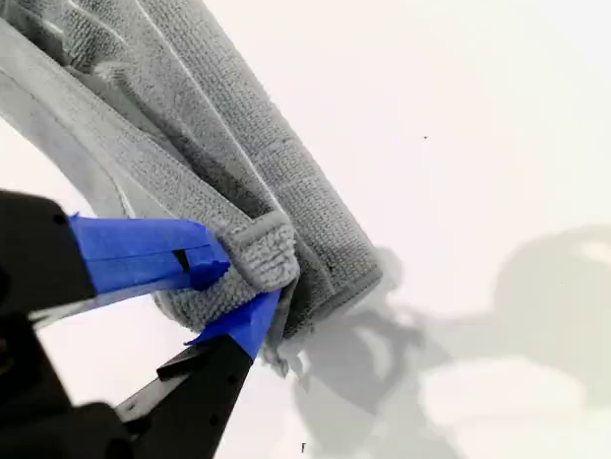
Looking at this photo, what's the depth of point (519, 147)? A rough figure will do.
Roughly 6 inches.
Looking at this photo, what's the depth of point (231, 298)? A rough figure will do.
Roughly 5 inches.
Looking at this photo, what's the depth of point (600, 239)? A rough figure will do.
Roughly 6 inches.
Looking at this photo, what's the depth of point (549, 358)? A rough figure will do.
Roughly 6 inches.
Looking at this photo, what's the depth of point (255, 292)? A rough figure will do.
Roughly 5 inches.
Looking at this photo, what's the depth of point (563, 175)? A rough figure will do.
Roughly 6 inches.
